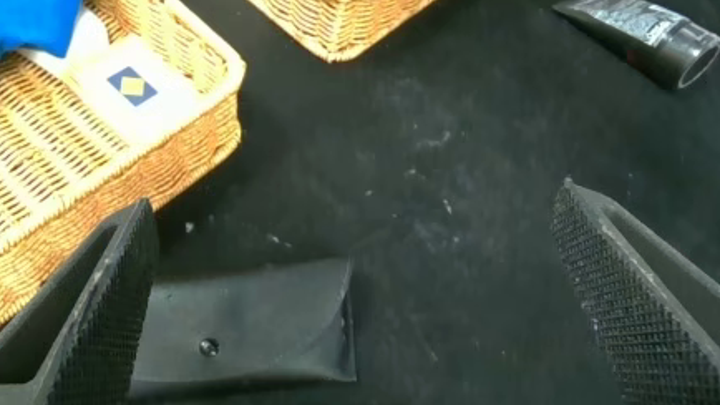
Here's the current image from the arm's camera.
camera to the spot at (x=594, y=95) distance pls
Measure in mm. Close to 474 mm.
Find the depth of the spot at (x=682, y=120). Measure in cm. Close to 47.9 cm.
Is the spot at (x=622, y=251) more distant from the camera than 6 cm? Yes.
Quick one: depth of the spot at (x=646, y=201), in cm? The spot at (x=646, y=201) sits about 42.5 cm away.
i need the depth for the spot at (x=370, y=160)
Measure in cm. It's roughly 39.6 cm from the lens.
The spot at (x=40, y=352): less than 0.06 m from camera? No.
